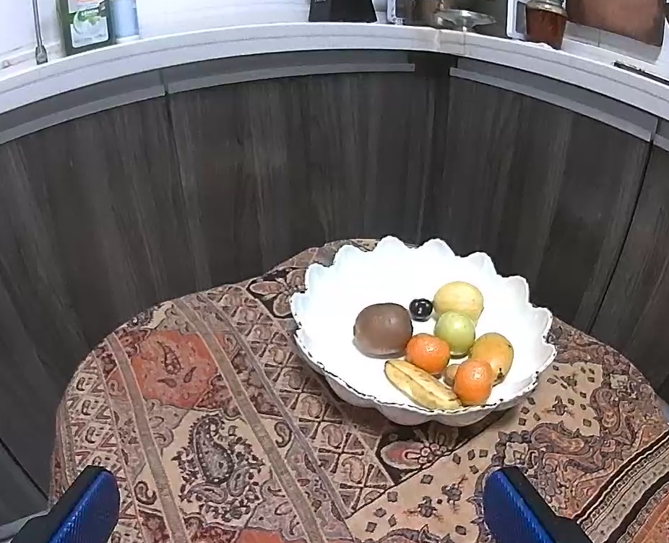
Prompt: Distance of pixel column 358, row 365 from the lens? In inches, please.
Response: about 18.4 inches

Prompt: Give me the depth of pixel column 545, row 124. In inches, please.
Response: about 21.8 inches

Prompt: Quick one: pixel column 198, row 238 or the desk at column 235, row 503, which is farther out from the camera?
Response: pixel column 198, row 238

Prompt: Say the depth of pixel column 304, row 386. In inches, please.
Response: about 17.6 inches

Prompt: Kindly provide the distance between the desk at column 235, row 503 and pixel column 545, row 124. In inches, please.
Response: about 23.6 inches

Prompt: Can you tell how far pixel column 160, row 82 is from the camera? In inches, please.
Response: about 18.8 inches

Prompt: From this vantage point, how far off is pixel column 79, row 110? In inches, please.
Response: about 17.0 inches

